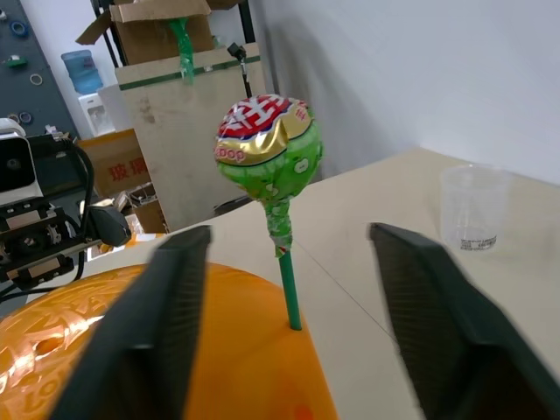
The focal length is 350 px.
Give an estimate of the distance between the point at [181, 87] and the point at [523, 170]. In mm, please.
809 millimeters.
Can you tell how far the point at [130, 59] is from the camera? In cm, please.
89.1 centimeters.
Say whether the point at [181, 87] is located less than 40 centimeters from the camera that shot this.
No.
